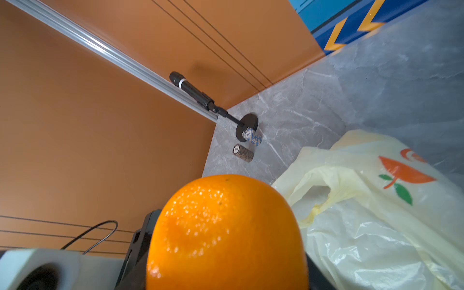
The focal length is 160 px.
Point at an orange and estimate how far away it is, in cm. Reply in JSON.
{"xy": [226, 233], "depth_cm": 6.1}
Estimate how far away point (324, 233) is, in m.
0.321
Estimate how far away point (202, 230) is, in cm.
6.2
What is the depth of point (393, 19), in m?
0.396
